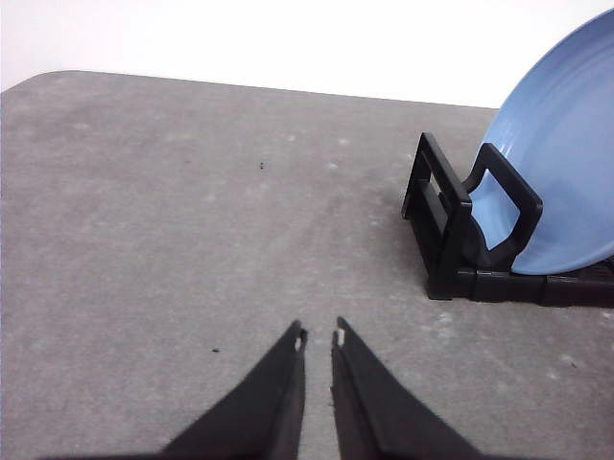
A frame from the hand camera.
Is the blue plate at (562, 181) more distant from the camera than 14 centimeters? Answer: yes
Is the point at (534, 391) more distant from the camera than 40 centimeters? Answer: no
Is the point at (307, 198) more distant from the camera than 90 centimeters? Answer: no
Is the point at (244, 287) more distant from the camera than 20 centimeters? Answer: yes
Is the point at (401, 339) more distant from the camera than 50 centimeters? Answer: no
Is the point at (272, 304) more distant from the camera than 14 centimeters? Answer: yes
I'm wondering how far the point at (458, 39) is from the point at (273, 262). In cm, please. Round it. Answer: 51 centimeters
